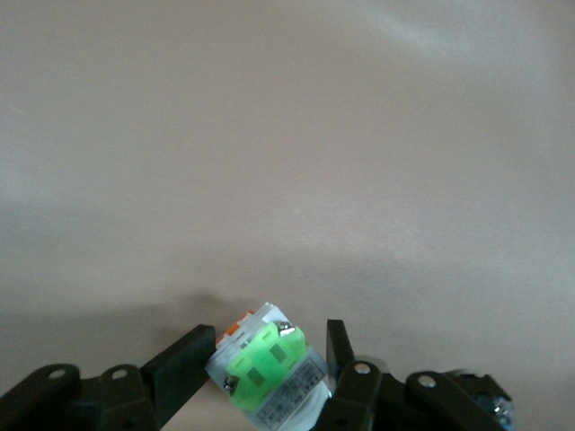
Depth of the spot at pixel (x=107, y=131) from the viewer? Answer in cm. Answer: 18.5
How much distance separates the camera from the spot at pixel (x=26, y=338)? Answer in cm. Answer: 16.9
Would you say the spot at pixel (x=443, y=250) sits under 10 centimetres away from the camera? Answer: No.
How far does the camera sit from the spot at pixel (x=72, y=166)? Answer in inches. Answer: 7.0
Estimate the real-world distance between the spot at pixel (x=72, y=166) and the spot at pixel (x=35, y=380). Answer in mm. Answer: 112
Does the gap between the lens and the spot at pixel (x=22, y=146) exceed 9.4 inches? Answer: No.
